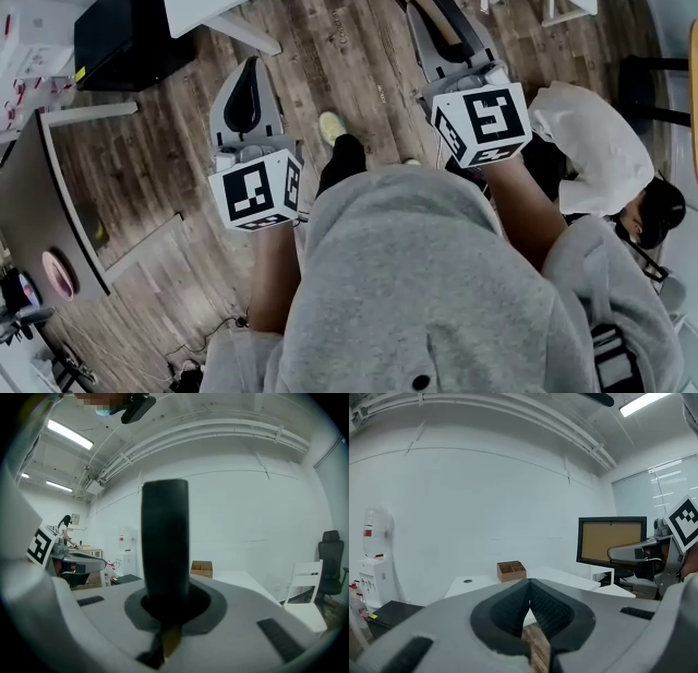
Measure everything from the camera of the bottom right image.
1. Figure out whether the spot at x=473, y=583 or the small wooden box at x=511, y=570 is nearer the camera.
the spot at x=473, y=583
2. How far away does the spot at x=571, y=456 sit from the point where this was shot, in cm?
about 185.3 centimetres
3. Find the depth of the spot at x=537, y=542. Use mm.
about 1309 millimetres
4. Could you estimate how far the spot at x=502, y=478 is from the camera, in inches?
about 46.2 inches
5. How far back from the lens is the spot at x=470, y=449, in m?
about 1.015 metres
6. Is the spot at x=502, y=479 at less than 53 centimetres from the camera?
nope
